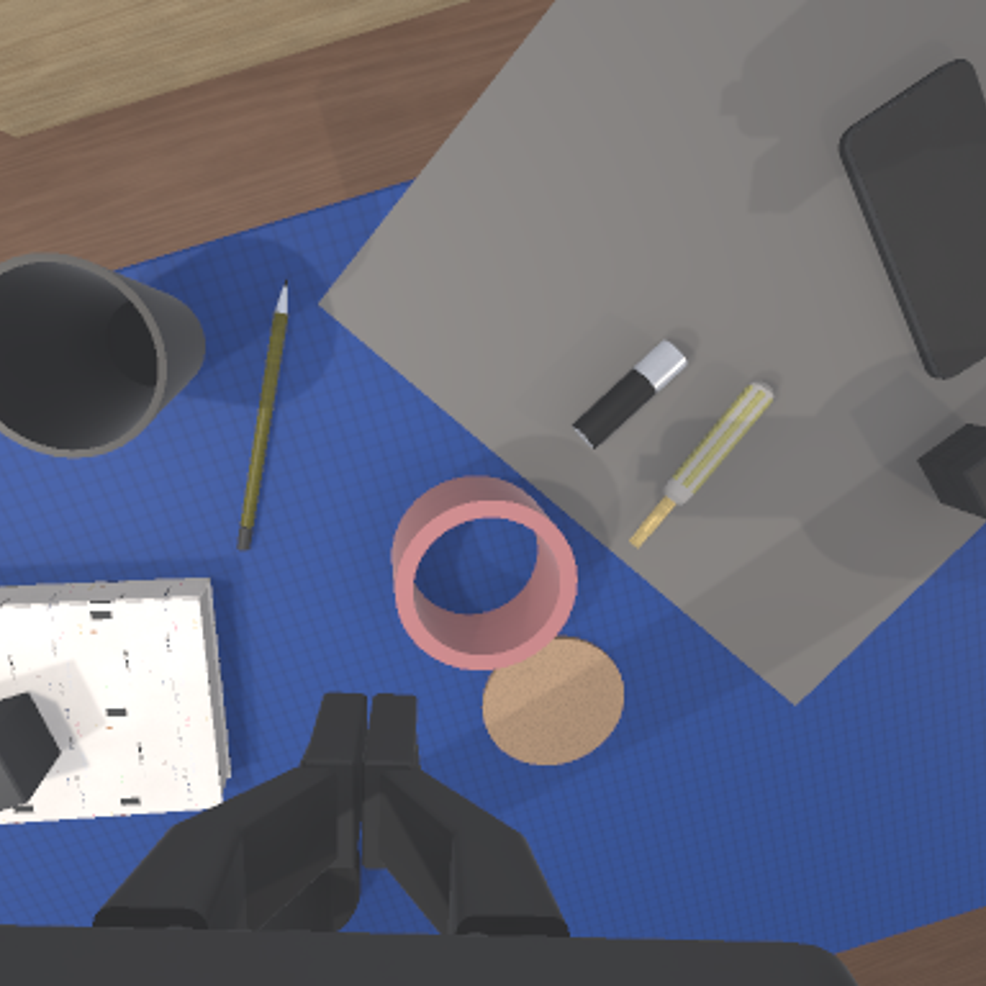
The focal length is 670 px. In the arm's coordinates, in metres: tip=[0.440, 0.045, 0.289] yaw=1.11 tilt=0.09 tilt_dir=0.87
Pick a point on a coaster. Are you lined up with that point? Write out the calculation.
Coaster: at (553, 702)
Spot straight below the gripper: (369, 463)
Offset right in the picture ~ 0.115 m
Offset up in the picture ~ -0.150 m
Picture right, in the arm's axes = (cos(yaw), sin(yaw)) = (cos(1.11), sin(1.11)) = (0.445, 0.896)
Picture up, in the arm's axes = (-sin(yaw), cos(yaw)) = (-0.896, 0.445)
Move = offset right * picture right + offset up * picture up = 0.115 * (0.445, 0.896) + (-0.150) * (-0.896, 0.445) = (0.186, 0.036) m
Goal = tip + move = (0.440, 0.045) + (0.186, 0.036) = (0.626, 0.081) m
Length of the move = sqrt(0.186**2 + 0.036**2) = 0.189 m
Lined up (within 0.02 m)? 0.189 >= 0.02, so no
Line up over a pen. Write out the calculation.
Pen: at (263, 419)
Spot straight below the gripper: (369, 463)
Offset right in the picture ~ -0.054 m
Offset up in the picture ~ 0.024 m
Picture right, in the arm's axes = (cos(yaw), sin(yaw)) = (cos(1.11), sin(1.11)) = (0.445, 0.896)
Picture up, in the arm's axes = (-sin(yaw), cos(yaw)) = (-0.896, 0.445)
Move = offset right * picture right + offset up * picture up = -0.054 * (0.445, 0.896) + 0.024 * (-0.896, 0.445) = (-0.046, -0.038) m
Goal = tip + move = (0.440, 0.045) + (-0.046, -0.038) = (0.394, 0.007) m
Length of the move = sqrt((-0.046)**2 + (-0.038)**2) = 0.060 m
Lined up before the move (within 0.02 m)? 0.060 >= 0.02, so no
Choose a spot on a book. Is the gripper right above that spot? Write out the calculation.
Book: at (50, 643)
Spot straight below the gripper: (369, 463)
Offset right in the picture ~ -0.165 m
Offset up in the picture ~ -0.092 m
Picture right, in the arm's axes = (cos(yaw), sin(yaw)) = (cos(1.11), sin(1.11)) = (0.445, 0.896)
Picture up, in the arm's axes = (-sin(yaw), cos(yaw)) = (-0.896, 0.445)
Move = offset right * picture right + offset up * picture up = -0.165 * (0.445, 0.896) + (-0.092) * (-0.896, 0.445) = (0.009, -0.189) m
Goal = tip + move = (0.440, 0.045) + (0.009, -0.189) = (0.449, -0.144) m
Length of the move = sqrt(0.009**2 + (-0.189)**2) = 0.189 m
Lined up (within 0.02 m)? 0.189 >= 0.02, so no
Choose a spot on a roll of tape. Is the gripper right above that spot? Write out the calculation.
Roll of tape: at (499, 625)
Spot straight below the gripper: (369, 463)
Offset right in the picture ~ 0.074 m
Offset up in the picture ~ -0.088 m
Picture right, in the arm's axes = (cos(yaw), sin(yaw)) = (cos(1.11), sin(1.11)) = (0.445, 0.896)
Picture up, in the arm's axes = (-sin(yaw), cos(yaw)) = (-0.896, 0.445)
Move = offset right * picture right + offset up * picture up = 0.074 * (0.445, 0.896) + (-0.088) * (-0.896, 0.445) = (0.112, 0.027) m
Goal = tip + move = (0.440, 0.045) + (0.112, 0.027) = (0.552, 0.072) m
Length of the move = sqrt(0.112**2 + 0.027**2) = 0.115 m
Lined up (within 0.02 m)? 0.115 >= 0.02, so no
